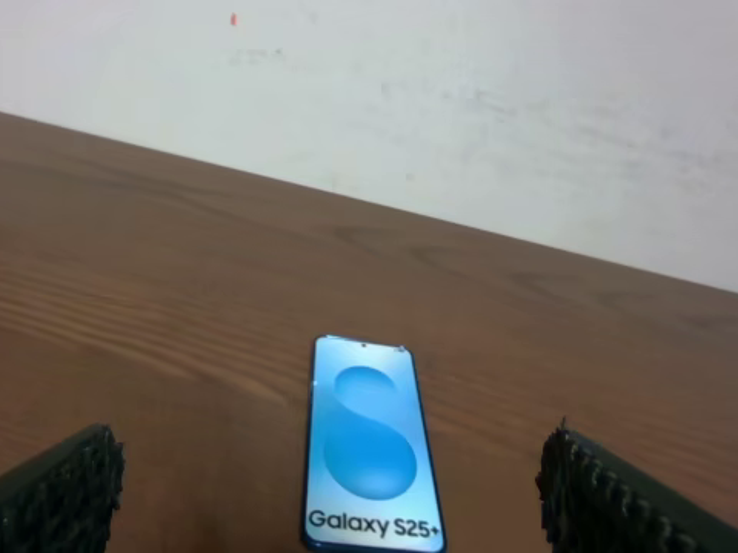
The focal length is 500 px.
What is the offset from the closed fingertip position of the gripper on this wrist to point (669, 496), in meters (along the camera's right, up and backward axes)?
(0.048, 0.004, 0.025)

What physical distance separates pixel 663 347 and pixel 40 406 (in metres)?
0.518

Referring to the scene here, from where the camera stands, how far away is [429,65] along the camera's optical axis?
21.17 inches

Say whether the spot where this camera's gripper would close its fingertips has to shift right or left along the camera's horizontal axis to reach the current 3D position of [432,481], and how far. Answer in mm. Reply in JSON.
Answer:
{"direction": "right", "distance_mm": 43}

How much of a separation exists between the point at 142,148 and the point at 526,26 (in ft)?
1.508

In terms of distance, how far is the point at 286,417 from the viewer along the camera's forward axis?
0.312 metres

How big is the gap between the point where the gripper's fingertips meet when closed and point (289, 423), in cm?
22.5

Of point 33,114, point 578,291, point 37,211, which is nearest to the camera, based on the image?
point 37,211

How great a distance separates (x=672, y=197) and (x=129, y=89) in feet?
2.119

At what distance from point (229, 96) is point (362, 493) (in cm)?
46.8

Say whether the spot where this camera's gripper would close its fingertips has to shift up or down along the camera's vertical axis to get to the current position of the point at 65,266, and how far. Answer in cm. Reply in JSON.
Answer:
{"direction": "up", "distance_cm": 4.2}

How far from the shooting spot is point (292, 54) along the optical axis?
540 mm

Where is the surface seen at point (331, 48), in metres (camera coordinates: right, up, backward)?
(-0.041, 0.246, -0.535)

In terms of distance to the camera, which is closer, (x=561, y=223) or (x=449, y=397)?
(x=449, y=397)

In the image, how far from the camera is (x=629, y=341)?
489 millimetres

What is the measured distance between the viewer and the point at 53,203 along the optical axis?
451 mm

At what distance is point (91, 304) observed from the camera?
0.352m

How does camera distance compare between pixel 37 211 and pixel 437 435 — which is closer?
pixel 437 435

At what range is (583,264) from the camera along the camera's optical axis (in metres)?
0.611

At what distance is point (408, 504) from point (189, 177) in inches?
17.30

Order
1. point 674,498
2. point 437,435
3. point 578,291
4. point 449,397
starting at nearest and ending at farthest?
point 674,498, point 437,435, point 449,397, point 578,291

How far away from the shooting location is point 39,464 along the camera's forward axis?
71 millimetres

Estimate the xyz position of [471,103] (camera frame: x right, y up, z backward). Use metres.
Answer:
(0.111, 0.190, -0.555)

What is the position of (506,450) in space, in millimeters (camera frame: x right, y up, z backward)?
(90, -115, -334)

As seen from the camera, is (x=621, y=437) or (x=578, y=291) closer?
(x=621, y=437)

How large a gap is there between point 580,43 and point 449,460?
43.9 cm

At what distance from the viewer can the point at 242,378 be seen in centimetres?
32.8
